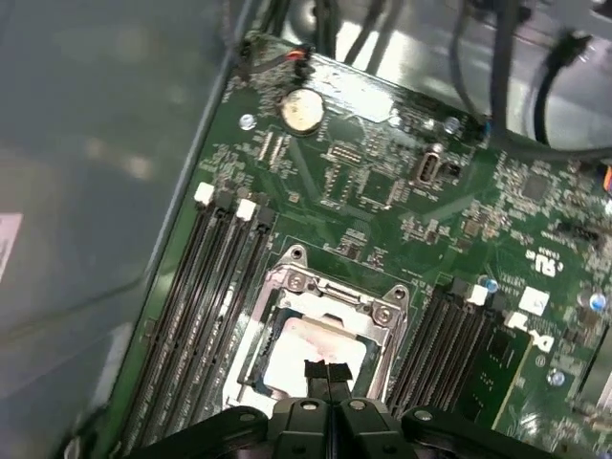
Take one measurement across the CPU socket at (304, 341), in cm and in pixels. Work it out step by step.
Actual size ≈ 7.7 cm
Edges: (248, 320), (389, 374)
Size in pixels = √((389 - 248)² + (374 - 320)²) = 151 px
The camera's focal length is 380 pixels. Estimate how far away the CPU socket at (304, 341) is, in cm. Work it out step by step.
Depth = focal length · actual size / size in pixels = 380 · 7.7 / 151 = 19.4 cm
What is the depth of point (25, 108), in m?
0.078
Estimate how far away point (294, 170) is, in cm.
19.0
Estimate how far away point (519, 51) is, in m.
0.200
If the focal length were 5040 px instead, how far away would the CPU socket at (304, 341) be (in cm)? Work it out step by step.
Depth = focal length · actual size / size in pixels = 5040 · 7.7 / 151 = 257.0 cm
